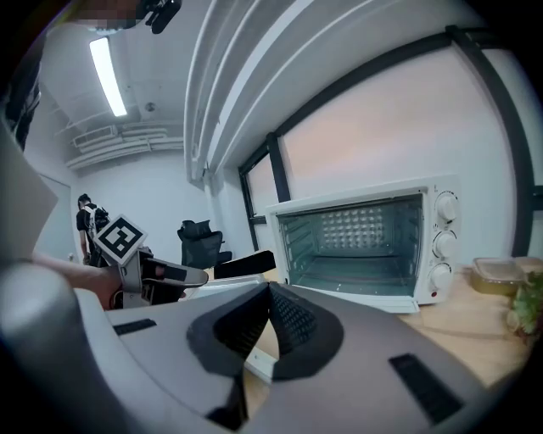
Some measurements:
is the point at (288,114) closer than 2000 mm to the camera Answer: yes
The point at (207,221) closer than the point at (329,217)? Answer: no
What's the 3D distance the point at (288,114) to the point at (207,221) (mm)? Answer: 1266
